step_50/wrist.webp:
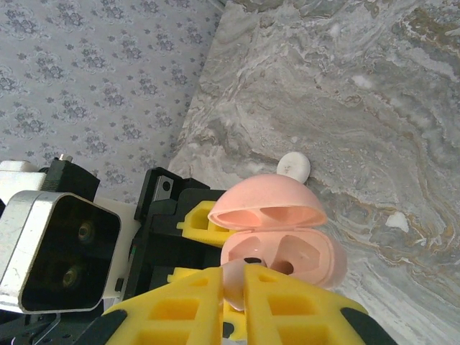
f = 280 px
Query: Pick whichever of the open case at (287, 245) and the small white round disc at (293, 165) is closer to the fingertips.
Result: The nearer one: the open case.
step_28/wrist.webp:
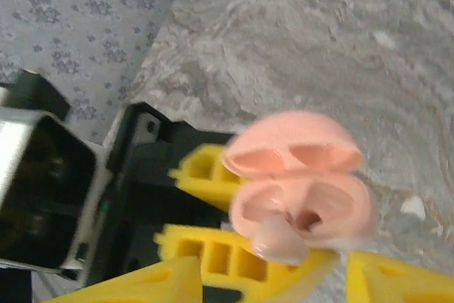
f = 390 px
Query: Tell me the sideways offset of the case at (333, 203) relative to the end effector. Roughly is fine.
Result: About 2 centimeters right.
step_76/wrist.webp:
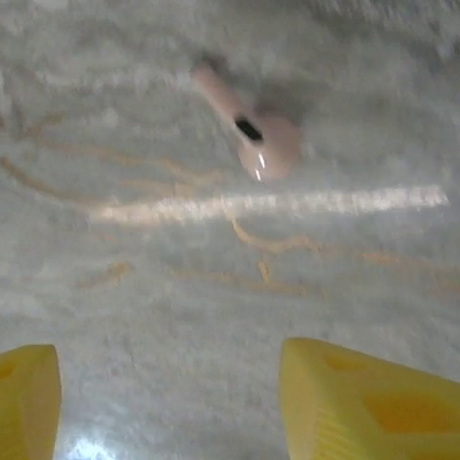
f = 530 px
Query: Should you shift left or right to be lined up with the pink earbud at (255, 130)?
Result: Hmm, right.
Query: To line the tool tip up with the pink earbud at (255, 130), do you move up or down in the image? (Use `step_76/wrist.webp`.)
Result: The gripper should go up.
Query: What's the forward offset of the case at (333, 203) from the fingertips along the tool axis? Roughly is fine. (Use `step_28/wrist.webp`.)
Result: Approximately 3 centimeters.
